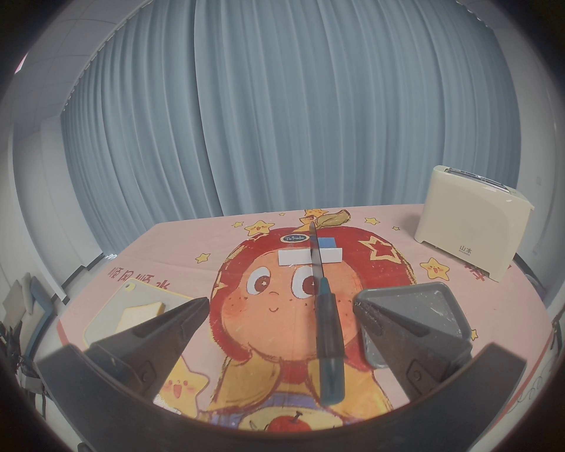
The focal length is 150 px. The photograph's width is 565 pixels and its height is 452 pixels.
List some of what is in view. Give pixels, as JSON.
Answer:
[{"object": "dark teal handle", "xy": [327, 330]}]

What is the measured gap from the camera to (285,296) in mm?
219

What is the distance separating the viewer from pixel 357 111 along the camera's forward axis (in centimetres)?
69.4

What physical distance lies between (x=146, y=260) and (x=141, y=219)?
56.45 inches

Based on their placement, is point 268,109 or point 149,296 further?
point 268,109

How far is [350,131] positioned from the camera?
74.7cm

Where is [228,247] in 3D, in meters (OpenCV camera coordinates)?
(-0.130, 0.050, 0.355)

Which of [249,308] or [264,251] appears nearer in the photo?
[249,308]

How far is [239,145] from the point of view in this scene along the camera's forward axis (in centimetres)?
83.7

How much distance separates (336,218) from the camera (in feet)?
1.354

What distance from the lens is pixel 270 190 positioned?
1.000m

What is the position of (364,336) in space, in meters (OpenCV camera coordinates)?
(0.095, 0.127, 0.139)

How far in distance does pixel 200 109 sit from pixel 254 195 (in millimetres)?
652

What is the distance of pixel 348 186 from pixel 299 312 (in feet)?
2.938

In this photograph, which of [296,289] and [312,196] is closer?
[296,289]

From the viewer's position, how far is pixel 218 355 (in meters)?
0.145

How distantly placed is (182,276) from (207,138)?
0.862 m

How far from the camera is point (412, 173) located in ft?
2.617
